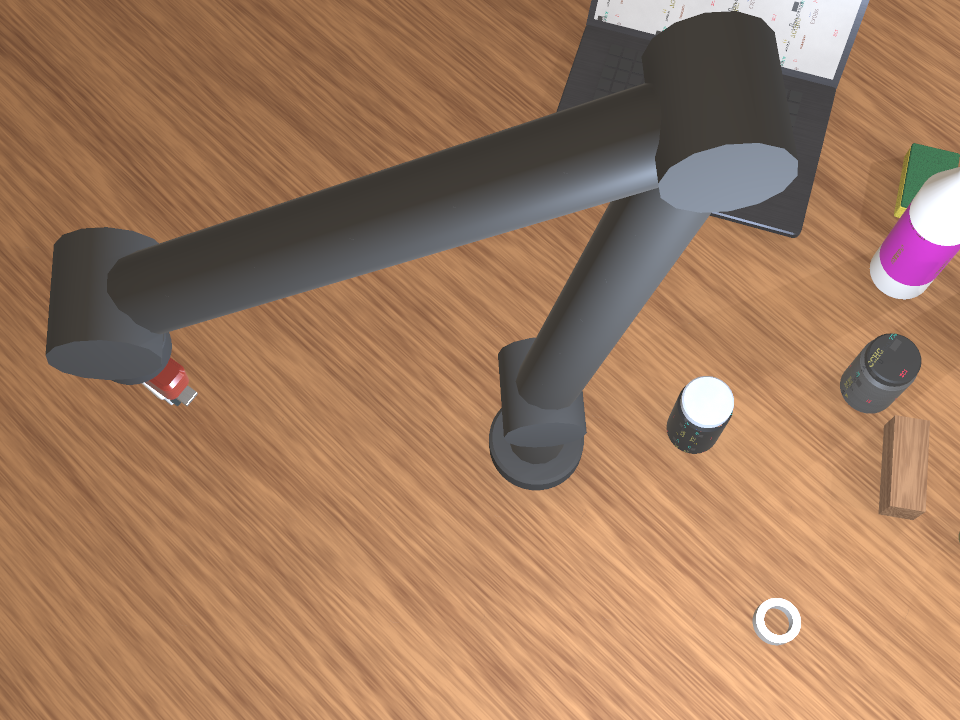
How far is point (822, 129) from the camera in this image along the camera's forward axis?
1519mm

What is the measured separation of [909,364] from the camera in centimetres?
129.9

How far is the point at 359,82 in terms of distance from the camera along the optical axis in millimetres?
1567

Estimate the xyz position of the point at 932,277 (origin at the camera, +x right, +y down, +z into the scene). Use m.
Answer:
(0.544, -0.099, 1.392)

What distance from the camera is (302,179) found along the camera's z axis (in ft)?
4.973

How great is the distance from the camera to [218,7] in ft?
5.293

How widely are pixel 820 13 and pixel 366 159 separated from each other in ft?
2.023

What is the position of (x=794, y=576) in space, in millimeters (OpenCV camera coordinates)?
(360, 248, 1326)

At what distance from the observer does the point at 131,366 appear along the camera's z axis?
89.4 centimetres

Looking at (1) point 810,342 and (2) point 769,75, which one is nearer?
(2) point 769,75

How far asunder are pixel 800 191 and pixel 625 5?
0.344 metres

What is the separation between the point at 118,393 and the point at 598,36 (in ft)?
2.584

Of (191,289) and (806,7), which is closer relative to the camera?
(191,289)

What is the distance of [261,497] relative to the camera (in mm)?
1366

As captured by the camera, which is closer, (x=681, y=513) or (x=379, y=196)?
(x=379, y=196)

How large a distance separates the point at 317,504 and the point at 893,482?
2.181 feet

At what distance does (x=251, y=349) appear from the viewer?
1432mm

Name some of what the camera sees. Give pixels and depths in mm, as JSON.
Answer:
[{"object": "jar", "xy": [700, 414], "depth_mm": 1276}]
